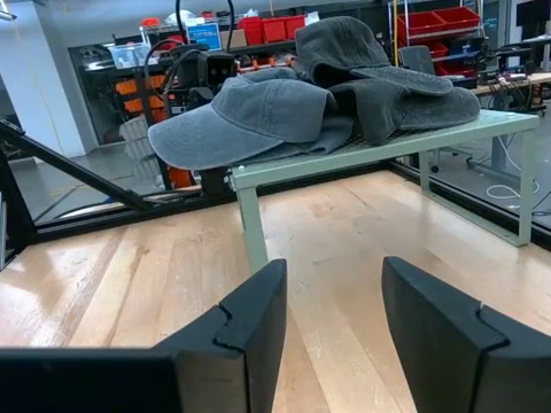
| the curved brim at <198, 142> left-right relation to gripper | left |
| the hat at <340, 52> left-right relation to gripper | right |
| fingertip plane to the hat at <340, 52> | 31.8 centimeters |
| jaw tips to the curved brim at <198, 142> forward along the gripper's pointing direction | 28.8 centimeters |
